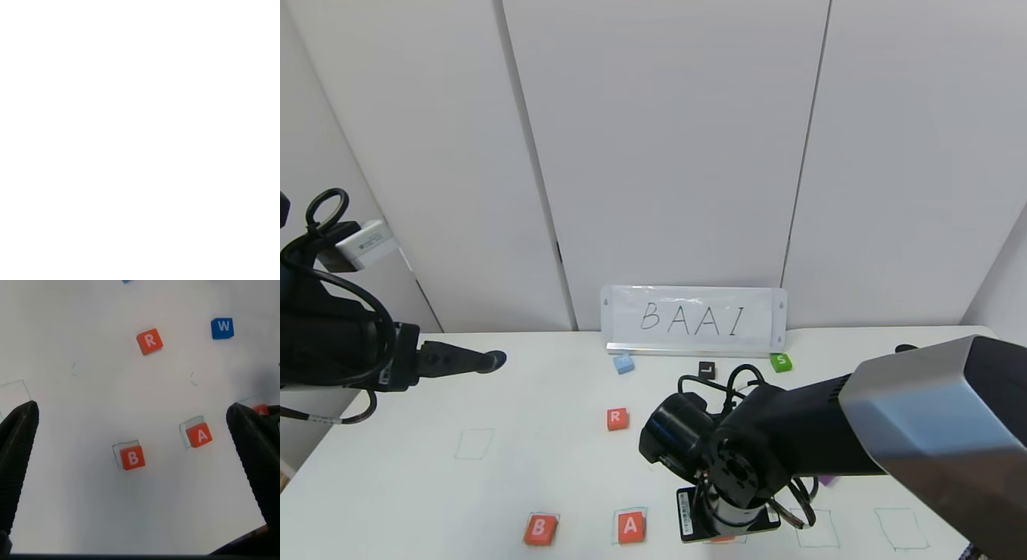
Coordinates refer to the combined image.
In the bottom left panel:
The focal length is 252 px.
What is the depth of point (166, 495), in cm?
37.9
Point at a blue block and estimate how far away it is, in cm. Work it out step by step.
Position in the image: (223, 327)
Endpoints: (211, 328), (233, 328)
Size in the image = 233 − 211 = 22 px
Physical size ≈ 3.6 cm
Depth = focal length × physical size / size in the image = 252 × 3.6 / 22 = 41.2 cm
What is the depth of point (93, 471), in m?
0.360
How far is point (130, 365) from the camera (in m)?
0.379
